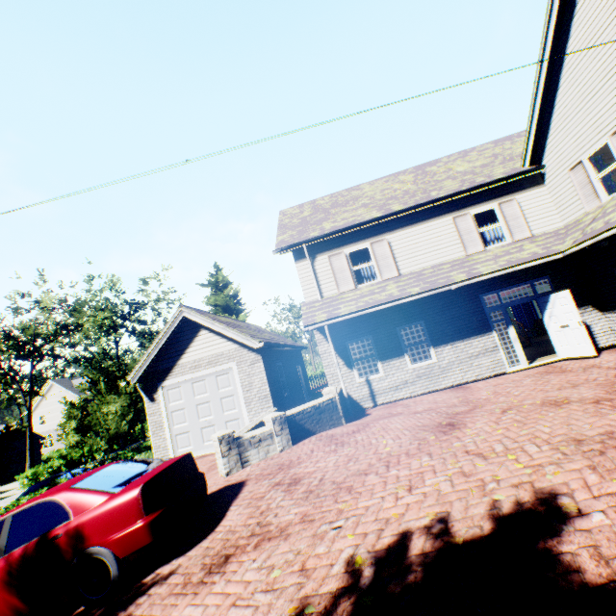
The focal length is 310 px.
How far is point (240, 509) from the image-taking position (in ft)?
16.2

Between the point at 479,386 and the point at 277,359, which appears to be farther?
the point at 277,359

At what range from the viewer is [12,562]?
13.6 ft

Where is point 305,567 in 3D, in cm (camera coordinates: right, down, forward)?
(-2, 260, 309)

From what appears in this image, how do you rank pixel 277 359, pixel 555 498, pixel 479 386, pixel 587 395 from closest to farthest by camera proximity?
pixel 555 498 → pixel 587 395 → pixel 479 386 → pixel 277 359

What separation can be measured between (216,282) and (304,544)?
27.6m

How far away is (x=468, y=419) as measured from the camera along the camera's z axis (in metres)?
6.44

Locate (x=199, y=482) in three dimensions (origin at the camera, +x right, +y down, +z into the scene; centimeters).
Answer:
(-189, 305, 538)

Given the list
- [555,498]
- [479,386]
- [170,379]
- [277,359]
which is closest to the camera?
[555,498]

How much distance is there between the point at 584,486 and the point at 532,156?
504 inches

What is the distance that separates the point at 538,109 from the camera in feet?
34.4

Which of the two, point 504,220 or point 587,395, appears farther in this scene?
point 504,220

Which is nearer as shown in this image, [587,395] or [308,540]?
[308,540]

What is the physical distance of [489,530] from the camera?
2869 mm

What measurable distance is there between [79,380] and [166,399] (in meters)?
52.0

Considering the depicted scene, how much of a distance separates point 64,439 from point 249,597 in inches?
1292

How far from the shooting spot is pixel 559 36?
941cm

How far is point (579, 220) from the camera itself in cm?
1034

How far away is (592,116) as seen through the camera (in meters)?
9.15

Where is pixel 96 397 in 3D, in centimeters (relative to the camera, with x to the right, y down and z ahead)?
(-1263, 532, 1841)

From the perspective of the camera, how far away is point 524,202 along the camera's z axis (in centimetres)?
1177

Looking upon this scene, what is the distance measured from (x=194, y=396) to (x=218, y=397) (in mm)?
1042

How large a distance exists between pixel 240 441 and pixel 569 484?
20.1 feet
